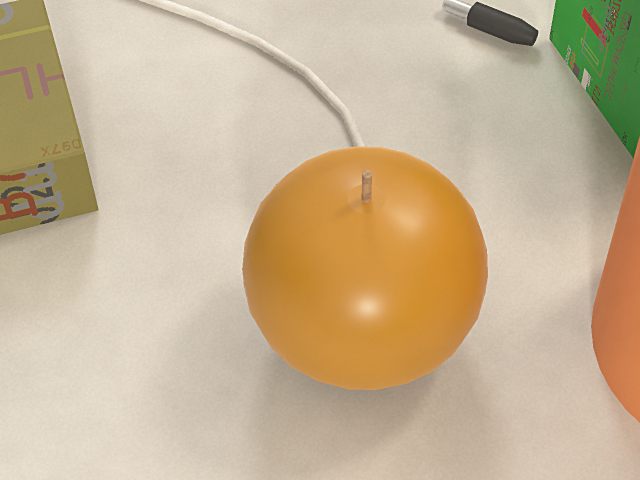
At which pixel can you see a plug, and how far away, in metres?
(493, 21), 0.460 metres

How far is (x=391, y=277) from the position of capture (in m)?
0.338

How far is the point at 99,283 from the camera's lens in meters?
0.407

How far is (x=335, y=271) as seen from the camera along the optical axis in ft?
1.112

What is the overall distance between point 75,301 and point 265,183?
72 mm

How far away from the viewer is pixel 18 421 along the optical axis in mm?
379

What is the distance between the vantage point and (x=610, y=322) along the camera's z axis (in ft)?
1.214

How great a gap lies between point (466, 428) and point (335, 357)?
0.052m

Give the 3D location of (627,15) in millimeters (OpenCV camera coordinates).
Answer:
(93, -68, 406)

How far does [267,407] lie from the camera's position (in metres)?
0.381

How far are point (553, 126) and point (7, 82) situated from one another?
6.93 inches

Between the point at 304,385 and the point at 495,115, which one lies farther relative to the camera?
the point at 495,115

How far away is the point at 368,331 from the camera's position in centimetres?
34.1

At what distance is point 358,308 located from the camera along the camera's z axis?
339 millimetres

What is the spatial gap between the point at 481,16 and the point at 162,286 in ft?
0.486

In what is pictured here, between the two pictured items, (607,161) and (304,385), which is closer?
(304,385)

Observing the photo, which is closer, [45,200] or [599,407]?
[599,407]

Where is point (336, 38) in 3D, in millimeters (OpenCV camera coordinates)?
(6, -70, 467)
